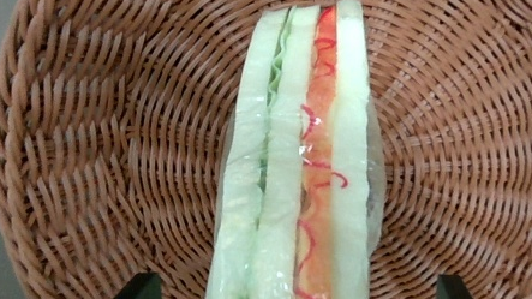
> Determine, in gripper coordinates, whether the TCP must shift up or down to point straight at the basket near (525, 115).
Up.
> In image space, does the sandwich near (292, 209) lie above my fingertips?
Yes.
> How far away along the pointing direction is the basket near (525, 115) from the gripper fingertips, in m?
Approximately 0.072m.
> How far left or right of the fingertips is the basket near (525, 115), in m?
Right 0.105m.
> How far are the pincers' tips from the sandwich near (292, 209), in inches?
Approximately 1.3in.
